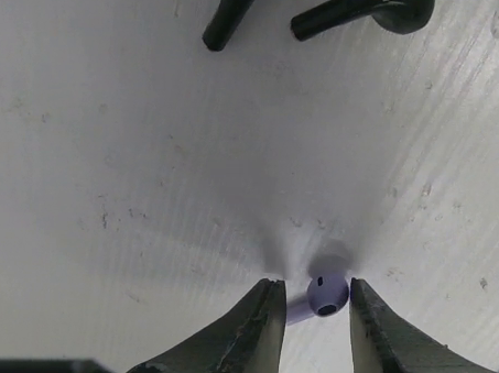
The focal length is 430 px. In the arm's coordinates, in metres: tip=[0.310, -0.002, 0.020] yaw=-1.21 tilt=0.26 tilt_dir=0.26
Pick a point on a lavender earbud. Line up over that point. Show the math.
Lavender earbud: at (327, 292)
Spot straight below the gripper: (314, 285)
Error right in the picture ~ 0.004 m
Error up in the picture ~ -0.001 m
Picture right, in the arm's axes = (cos(yaw), sin(yaw)) = (cos(-1.21), sin(-1.21)) = (0.353, -0.936)
Picture up, in the arm's axes = (-sin(yaw), cos(yaw)) = (0.936, 0.353)
Move = error right * picture right + error up * picture up = 0.004 * (0.353, -0.936) + (-0.001) * (0.936, 0.353) = (0.000, -0.004) m
Target = tip + move = (0.310, -0.002) + (0.000, -0.004) = (0.310, -0.006) m
Length of the move = sqrt(0.000**2 + (-0.004)**2) = 0.004 m
Lined up before the move (within 0.02 m)? 0.004 < 0.02, so yes
